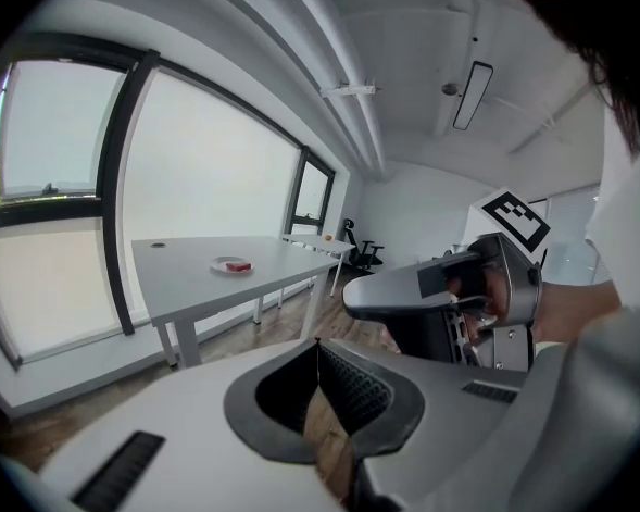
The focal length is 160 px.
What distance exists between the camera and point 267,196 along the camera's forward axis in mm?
1430

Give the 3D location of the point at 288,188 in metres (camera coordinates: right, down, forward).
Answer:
(-0.321, -0.692, 1.594)

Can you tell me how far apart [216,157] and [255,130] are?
1.180 feet

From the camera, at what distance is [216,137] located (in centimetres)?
82.3

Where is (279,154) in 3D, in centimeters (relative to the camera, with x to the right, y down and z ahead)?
(-35.5, -90.2, 130.4)

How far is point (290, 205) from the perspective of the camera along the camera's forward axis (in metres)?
1.680

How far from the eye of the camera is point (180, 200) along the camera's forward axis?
2.789ft

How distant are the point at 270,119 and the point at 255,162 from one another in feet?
1.213

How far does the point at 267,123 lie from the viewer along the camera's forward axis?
1.026 meters

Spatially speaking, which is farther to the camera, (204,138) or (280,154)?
(280,154)

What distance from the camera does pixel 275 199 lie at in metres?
1.522

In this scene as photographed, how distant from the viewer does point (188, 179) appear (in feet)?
2.729

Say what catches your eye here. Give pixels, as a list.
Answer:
- grey table [176, 271]
- small white plate [221, 264]

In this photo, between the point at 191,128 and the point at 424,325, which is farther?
the point at 191,128

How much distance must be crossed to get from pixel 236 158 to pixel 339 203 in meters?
1.666

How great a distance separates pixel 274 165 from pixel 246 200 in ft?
1.319

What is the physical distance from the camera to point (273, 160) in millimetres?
1279

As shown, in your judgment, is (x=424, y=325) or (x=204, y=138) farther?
(x=204, y=138)
